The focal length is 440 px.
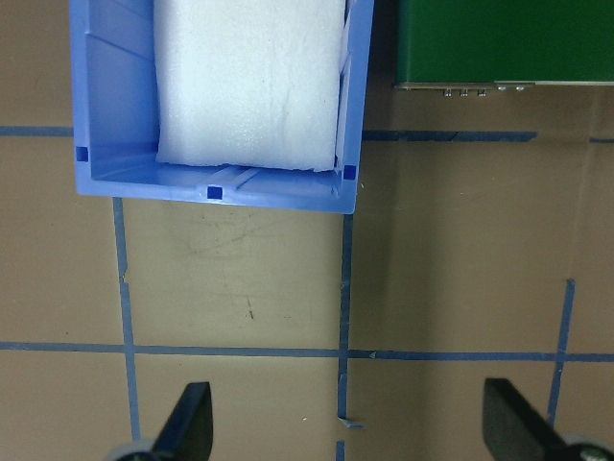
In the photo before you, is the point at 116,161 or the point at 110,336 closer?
the point at 116,161

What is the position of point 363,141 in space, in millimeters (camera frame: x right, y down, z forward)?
(54, -91, 446)

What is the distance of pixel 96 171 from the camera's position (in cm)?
32.4

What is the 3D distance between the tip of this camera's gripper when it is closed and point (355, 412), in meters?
0.39

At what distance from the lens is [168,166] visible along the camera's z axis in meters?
0.41

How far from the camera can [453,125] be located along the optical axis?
1.448 feet

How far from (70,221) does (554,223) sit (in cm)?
50.9

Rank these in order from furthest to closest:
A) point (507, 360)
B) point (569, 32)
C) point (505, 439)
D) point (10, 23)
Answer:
point (507, 360), point (10, 23), point (569, 32), point (505, 439)

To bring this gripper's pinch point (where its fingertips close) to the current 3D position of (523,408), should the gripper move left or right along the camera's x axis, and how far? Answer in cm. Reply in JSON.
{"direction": "right", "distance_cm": 4.7}

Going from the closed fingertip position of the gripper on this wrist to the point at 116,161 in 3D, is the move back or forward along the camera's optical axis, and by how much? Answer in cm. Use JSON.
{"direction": "forward", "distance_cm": 19.2}

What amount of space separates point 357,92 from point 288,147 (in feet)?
0.41

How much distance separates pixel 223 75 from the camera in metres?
0.40

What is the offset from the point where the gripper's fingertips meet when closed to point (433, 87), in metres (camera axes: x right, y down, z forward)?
(0.091, -0.178, 0.211)

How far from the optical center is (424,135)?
444 millimetres

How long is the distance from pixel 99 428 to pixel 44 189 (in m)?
0.29

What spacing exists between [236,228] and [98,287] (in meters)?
0.17

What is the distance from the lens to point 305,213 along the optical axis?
46.4 cm

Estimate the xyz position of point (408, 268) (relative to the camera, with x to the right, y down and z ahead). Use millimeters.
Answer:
(105, 39, 476)

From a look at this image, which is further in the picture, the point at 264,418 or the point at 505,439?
the point at 264,418

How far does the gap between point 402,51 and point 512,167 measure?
0.578 ft

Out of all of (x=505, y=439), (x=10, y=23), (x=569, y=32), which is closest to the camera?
(x=505, y=439)

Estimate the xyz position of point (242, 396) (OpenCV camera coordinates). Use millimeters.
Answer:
(-78, 189, 514)

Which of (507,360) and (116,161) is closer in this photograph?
(116,161)

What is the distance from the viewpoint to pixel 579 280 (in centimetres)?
47.6

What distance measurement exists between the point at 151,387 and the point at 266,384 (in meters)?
0.13

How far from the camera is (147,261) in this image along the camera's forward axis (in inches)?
18.88

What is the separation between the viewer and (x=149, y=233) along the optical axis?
47.3 cm
